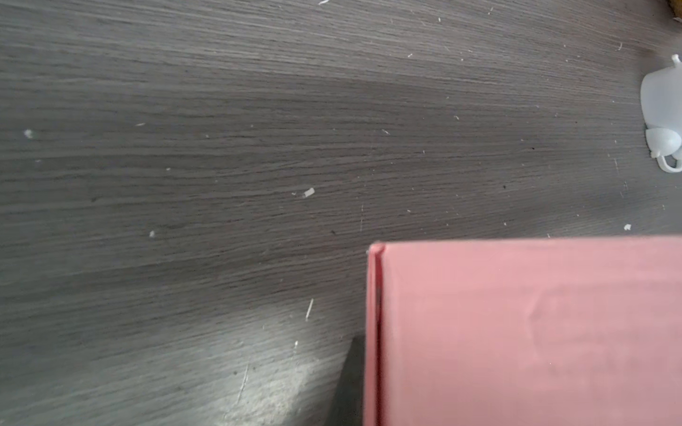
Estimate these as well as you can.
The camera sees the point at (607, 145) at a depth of 11.1 in.
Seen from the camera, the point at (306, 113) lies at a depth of 7.0 in.
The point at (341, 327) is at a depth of 7.2 in.
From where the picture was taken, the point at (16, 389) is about 5.5 in away.
